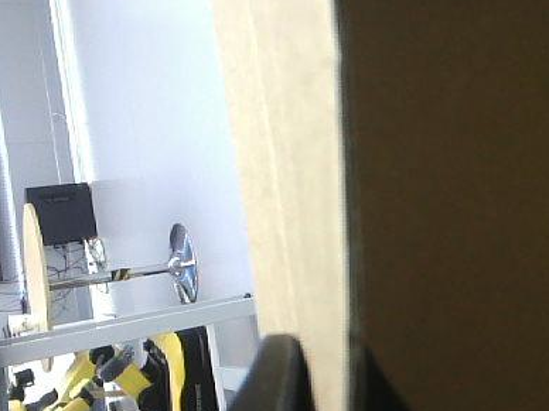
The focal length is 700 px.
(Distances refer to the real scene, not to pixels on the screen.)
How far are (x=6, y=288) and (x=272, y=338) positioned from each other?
12.740 feet

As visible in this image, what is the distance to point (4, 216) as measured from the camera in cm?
374.0

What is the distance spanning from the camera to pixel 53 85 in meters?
3.879

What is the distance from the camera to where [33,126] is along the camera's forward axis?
150.37 inches

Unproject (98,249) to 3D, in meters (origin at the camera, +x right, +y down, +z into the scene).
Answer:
(-0.946, 0.237, 3.836)

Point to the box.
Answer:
(541, 178)

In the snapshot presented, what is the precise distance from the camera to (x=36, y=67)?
12.615ft

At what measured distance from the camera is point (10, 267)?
3737 mm

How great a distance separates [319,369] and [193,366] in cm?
273.8

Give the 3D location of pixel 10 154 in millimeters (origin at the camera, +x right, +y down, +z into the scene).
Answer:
(-1380, -268, 3770)

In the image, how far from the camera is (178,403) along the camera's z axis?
2729mm

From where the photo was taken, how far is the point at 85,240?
3821mm

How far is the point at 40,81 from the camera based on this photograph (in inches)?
151.57
